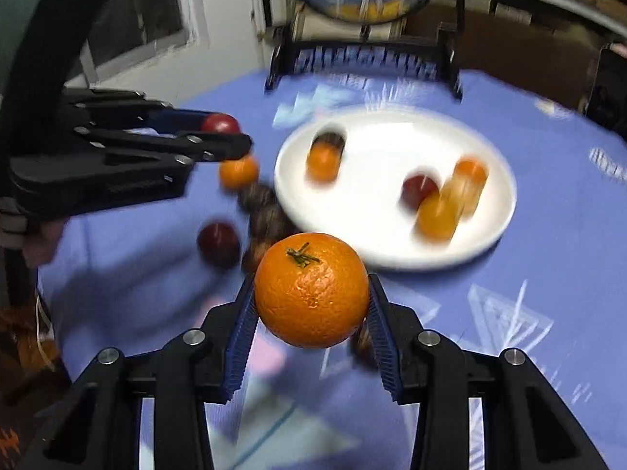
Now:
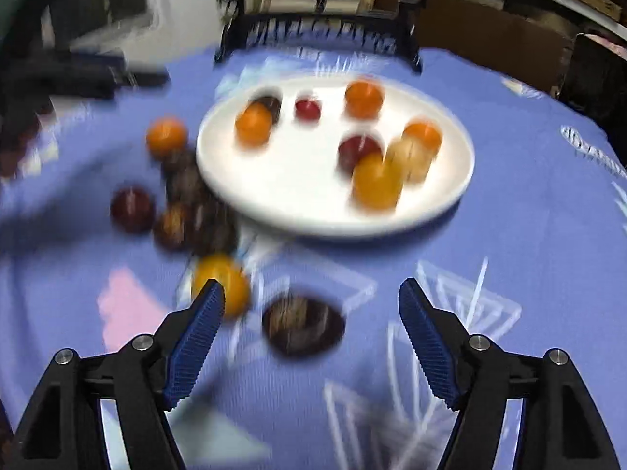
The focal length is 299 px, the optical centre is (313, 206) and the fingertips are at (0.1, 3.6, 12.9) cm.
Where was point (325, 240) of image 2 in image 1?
[396, 270]
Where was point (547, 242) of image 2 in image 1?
[579, 265]
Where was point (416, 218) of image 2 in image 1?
[471, 249]
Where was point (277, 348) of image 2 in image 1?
[366, 363]
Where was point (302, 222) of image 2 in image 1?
[376, 255]
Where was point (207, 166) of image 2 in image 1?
[291, 204]
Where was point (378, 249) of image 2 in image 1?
[439, 276]
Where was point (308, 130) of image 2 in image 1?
[371, 166]
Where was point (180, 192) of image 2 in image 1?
[264, 226]
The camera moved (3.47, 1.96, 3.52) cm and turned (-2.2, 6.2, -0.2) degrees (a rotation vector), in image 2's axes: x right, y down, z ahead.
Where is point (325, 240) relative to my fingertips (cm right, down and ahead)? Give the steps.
In image 1: (396, 270)
Lens distortion: too large to triangulate
Depth by eye: about 21.5 cm
Right of the camera = (x - centre x) * depth / focal length = (325 - 313) * 21.5 / 299 = 0.9 cm
Down from the camera = (y - centre y) * depth / focal length = (240 - 206) * 21.5 / 299 = 2.4 cm
From the fingertips = (right, down, depth) - fingertips = (0.9, 2.4, 21.5) - (0.1, 3.6, 12.9) = (0.8, -1.2, 8.6) cm
Is that point where the fingertips would close? no
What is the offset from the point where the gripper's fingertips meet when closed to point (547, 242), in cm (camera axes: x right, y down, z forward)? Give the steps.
In image 1: (579, 265)
Lens distortion: too large to triangulate
Depth by eye: about 20.4 cm
Right of the camera: about 20.9 cm
Down from the camera: about 3.2 cm
From the fingertips = (right, down, depth) - fingertips = (20.9, 3.2, 20.4) - (0.1, 3.6, 12.9) = (20.8, -0.4, 7.5) cm
Is that point where the fingertips would close? no
